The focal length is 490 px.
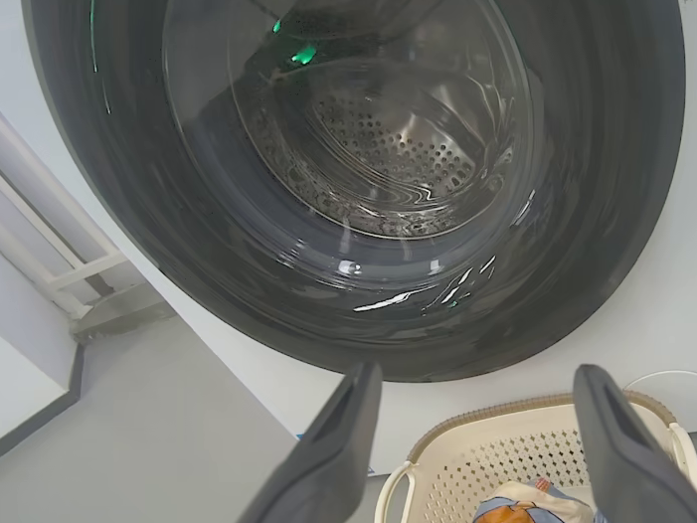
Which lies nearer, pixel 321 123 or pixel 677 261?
pixel 677 261

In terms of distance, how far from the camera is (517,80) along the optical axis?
361mm

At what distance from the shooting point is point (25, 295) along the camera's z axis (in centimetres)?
197.4

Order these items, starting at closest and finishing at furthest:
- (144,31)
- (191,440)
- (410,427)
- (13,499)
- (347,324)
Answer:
(144,31) → (347,324) → (410,427) → (191,440) → (13,499)

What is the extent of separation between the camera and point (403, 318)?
0.474 metres

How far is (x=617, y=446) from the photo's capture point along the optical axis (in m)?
0.075

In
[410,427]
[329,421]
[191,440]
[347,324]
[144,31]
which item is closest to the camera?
[329,421]

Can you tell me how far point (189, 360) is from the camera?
1.471 m

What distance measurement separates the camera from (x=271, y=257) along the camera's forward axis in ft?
1.713

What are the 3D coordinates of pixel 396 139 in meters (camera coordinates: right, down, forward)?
(0.044, -0.107, 0.458)

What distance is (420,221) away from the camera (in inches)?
19.38

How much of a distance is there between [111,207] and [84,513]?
2.941 ft

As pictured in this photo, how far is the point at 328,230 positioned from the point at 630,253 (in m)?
0.303

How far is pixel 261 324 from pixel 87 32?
10.72 inches

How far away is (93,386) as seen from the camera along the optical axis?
1685mm

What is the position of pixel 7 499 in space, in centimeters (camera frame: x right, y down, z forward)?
(-86.1, 60.8, 135.1)

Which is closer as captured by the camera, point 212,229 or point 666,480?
point 666,480

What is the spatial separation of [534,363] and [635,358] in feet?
0.345

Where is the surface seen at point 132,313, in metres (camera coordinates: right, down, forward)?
(-0.749, 0.196, 1.929)

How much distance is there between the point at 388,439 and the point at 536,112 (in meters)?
0.447

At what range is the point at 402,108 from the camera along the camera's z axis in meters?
0.439

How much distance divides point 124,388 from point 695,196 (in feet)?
5.138

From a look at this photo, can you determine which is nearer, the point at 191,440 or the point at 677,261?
the point at 677,261
